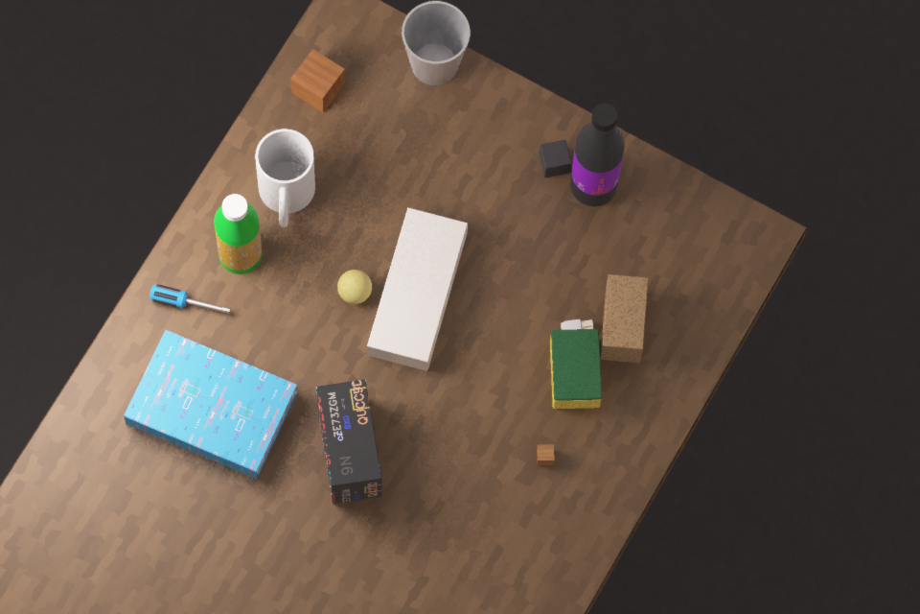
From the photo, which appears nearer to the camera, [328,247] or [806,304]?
[328,247]

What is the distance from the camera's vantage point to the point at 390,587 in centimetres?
415.4

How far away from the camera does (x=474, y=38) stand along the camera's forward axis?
5327 millimetres

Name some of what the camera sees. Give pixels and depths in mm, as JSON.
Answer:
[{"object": "block", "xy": [317, 81], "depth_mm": 4319}]

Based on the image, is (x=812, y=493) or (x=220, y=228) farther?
(x=812, y=493)

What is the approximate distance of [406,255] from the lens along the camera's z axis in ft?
13.96

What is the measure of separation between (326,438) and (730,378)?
116.7cm

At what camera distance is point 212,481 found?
419.4cm

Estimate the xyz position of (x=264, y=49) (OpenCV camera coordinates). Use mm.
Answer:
(-303, -400, 5314)

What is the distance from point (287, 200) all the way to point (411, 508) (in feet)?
1.35

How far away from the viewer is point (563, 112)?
14.317 feet

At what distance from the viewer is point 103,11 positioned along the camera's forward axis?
209.83 inches

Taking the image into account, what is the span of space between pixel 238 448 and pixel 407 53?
548mm

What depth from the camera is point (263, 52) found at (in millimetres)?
5312

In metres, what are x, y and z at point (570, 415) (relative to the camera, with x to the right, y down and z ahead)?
(0.137, 0.135, 4.230)

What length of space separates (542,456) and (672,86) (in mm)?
1253

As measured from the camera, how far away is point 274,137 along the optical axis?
4.25m
